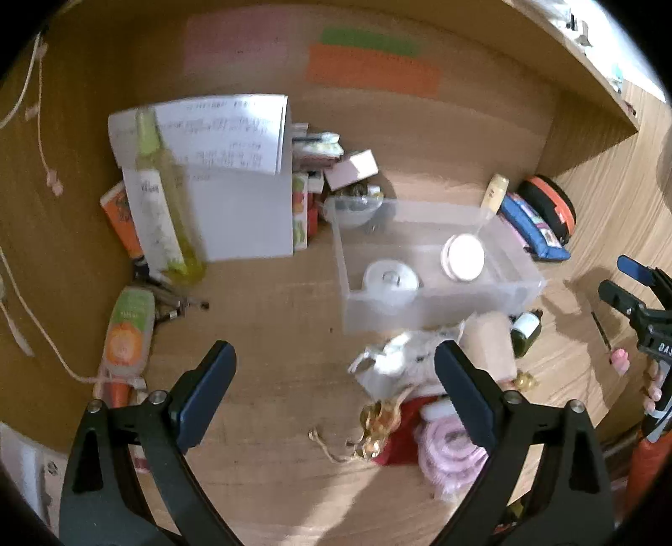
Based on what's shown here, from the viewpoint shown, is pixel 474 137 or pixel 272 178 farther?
pixel 474 137

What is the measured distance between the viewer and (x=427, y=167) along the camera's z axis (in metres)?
0.42

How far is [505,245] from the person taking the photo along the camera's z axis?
0.32 m

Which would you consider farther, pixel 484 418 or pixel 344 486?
pixel 344 486

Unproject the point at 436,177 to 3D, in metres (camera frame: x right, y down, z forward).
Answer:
(0.192, -0.180, 0.442)

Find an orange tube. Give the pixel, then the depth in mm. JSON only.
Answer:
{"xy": [126, 336], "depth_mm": 201}

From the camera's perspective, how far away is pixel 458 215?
14.10 inches

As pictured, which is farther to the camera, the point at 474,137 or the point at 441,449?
the point at 474,137

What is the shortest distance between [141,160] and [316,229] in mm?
243

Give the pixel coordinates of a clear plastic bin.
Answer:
(521, 290)

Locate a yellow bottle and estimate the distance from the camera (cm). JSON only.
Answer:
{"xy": [168, 198], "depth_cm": 21.7}

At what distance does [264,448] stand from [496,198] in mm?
553

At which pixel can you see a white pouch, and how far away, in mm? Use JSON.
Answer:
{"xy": [403, 357], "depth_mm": 176}

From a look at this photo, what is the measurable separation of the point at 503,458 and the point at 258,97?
24.9cm

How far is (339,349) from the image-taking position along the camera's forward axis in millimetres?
259

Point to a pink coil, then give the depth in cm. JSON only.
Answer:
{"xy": [445, 454], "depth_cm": 15.5}

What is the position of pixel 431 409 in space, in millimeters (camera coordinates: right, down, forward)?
(82, 117, 186)

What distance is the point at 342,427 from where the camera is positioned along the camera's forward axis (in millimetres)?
201

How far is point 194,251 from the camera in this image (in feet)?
0.96

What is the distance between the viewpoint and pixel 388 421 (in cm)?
15.4

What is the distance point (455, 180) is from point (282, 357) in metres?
0.44

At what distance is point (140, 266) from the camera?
281 millimetres
